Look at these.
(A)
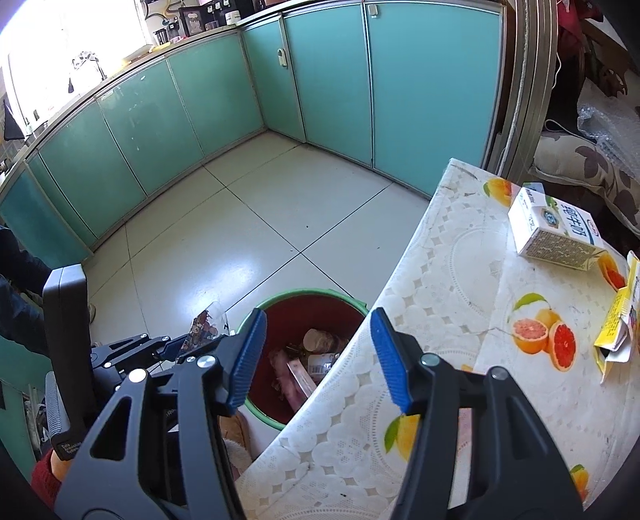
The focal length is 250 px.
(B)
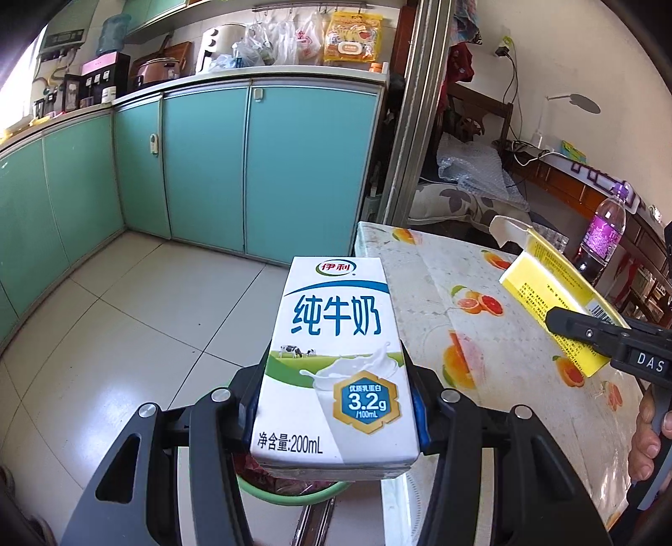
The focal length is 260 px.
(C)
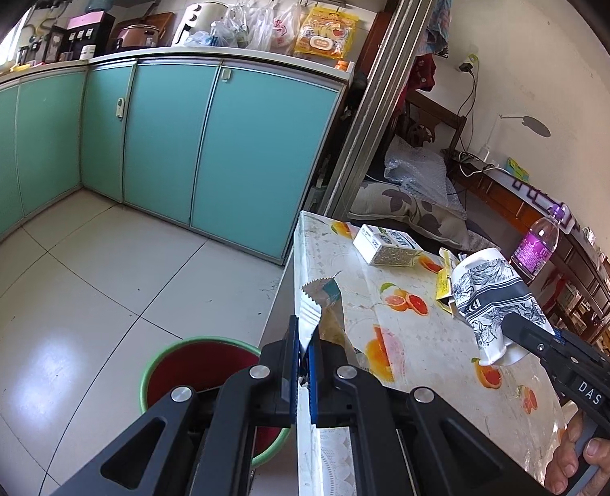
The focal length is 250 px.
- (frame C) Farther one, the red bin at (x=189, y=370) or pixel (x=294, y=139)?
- Of the red bin at (x=189, y=370) and pixel (x=294, y=139), the more distant from the viewpoint is pixel (x=294, y=139).
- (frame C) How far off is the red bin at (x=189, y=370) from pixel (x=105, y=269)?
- The straight-line distance between pixel (x=105, y=269) and the red bin at (x=189, y=370) is 58.9 centimeters.
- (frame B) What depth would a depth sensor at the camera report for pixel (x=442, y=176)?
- Along the camera's viewing axis, pixel (x=442, y=176) is 72.6 centimeters out.
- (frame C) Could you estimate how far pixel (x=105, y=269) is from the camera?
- From the lens, pixel (x=105, y=269) is about 67.9 centimeters away.
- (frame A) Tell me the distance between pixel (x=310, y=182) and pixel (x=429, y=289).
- The segment joining pixel (x=310, y=182) and pixel (x=429, y=289) has a length of 90.8 centimeters.
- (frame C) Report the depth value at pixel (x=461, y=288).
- Pixel (x=461, y=288) lies at roughly 15.2 centimeters from the camera.
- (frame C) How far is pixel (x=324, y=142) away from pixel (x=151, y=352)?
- The real-world distance between pixel (x=324, y=142) and pixel (x=151, y=352) is approximately 80.4 centimeters.
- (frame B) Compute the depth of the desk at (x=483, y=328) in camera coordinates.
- The camera's distance to the desk at (x=483, y=328) comes out to 25.7 centimeters.
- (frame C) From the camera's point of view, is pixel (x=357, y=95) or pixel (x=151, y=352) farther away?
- Between pixel (x=357, y=95) and pixel (x=151, y=352), the one that lies farther from the camera is pixel (x=357, y=95).
